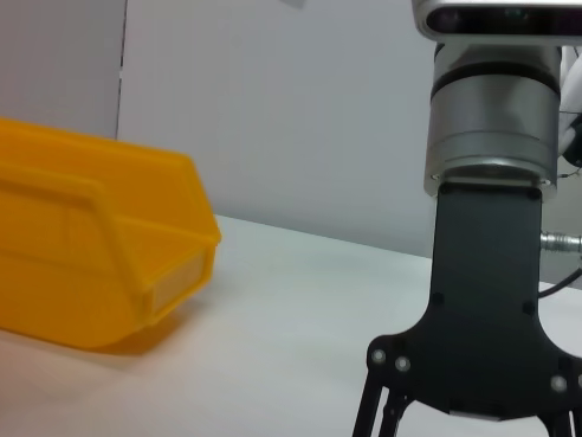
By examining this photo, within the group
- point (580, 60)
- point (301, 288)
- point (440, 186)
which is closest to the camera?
point (440, 186)

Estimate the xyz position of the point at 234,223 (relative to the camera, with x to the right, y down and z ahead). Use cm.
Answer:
(-6.7, 0.6, 85.3)

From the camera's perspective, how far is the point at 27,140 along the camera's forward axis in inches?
23.24

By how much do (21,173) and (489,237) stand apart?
1.006 ft

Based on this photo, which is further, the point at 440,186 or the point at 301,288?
the point at 301,288

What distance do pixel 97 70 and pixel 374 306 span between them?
42.4cm

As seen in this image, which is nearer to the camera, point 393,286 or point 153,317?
point 153,317

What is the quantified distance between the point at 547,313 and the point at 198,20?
50.6cm

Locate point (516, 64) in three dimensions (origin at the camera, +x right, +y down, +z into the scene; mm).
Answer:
(79, -54, 257)

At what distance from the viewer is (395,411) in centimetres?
26.1

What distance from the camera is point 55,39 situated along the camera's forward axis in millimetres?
730

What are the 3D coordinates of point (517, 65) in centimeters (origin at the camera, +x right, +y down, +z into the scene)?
(8.0, -5.4, 25.7)

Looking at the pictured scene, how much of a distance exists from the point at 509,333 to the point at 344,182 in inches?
24.49

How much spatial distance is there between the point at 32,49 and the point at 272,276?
0.315 meters

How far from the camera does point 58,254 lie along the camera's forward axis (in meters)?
0.462

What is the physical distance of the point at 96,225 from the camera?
0.446m

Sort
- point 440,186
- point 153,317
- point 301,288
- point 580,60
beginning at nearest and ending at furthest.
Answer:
point 440,186 < point 153,317 < point 301,288 < point 580,60

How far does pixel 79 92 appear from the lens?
0.795 meters

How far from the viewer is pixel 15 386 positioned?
43.1cm

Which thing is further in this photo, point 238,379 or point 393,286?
point 393,286

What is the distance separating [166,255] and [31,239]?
0.127 meters

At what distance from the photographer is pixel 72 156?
22.90 inches

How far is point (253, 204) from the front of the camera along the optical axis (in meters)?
0.892
